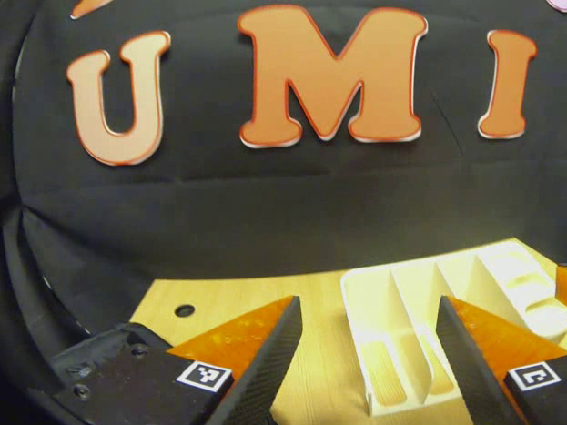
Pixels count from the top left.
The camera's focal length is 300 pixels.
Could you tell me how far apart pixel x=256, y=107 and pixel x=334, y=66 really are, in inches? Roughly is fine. 6 inches
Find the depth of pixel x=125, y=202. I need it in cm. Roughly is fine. 56 centimetres
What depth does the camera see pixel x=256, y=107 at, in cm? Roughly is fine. 45 centimetres
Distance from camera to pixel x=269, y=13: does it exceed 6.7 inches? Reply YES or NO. YES
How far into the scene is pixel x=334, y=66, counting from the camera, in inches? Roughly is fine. 16 inches
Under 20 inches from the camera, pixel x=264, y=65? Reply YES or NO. YES
